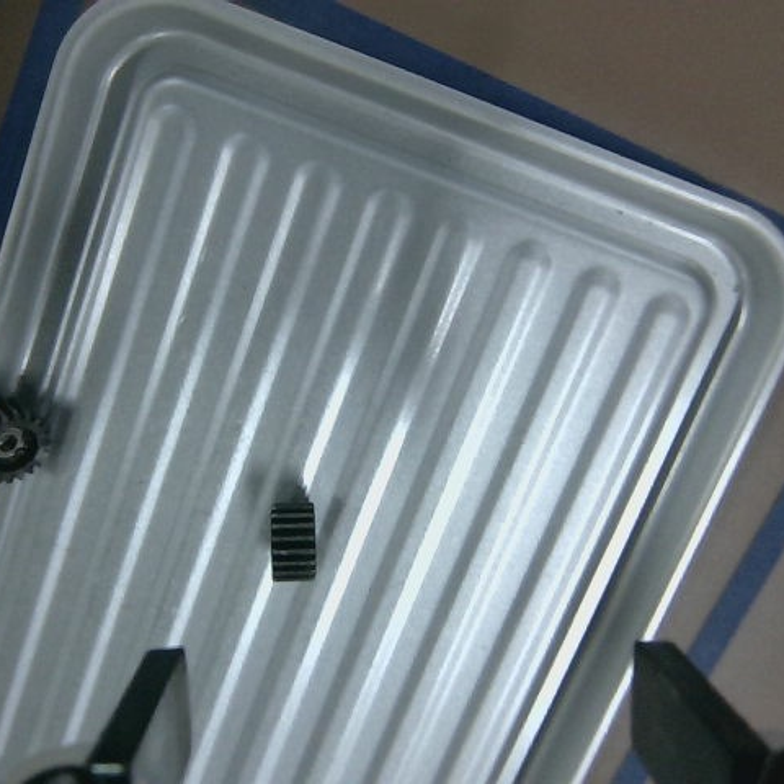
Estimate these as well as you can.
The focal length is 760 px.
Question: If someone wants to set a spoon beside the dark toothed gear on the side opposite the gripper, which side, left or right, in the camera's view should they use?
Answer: left

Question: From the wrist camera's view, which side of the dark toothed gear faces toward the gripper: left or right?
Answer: right

